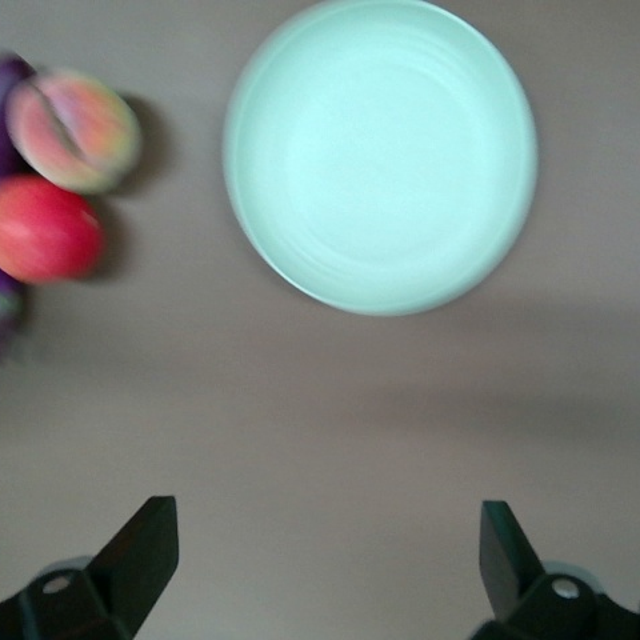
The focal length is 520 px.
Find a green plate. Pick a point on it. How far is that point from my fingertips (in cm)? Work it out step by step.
Where the fingertips would meet: pixel (333, 510), depth ≈ 16.4 cm
Green plate: pixel (380, 152), depth ≈ 40.2 cm
Ahead = object depth − fingertip depth = 40.2 − 16.4 = 23.8 cm
Right of the fingertips ≈ 2.1 cm
Down from the fingertips ≈ -19.2 cm
Straight-line distance = √(ahead² + right² + down²) = √(23.8² + 2.1² + (-19.2)²) = 30.7 cm
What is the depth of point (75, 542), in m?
0.50
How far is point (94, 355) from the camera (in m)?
0.46
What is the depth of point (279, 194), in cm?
40.6
